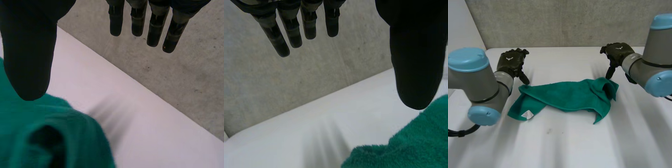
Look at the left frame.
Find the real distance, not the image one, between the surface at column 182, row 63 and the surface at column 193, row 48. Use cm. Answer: 6.3 cm
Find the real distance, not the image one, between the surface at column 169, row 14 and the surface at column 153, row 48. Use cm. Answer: 13.0 cm
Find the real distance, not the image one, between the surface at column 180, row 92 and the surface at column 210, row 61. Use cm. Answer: 15.1 cm
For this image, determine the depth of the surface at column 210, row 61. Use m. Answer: 0.478 m
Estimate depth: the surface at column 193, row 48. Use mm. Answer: 490 mm
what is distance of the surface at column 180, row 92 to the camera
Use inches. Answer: 21.7 in
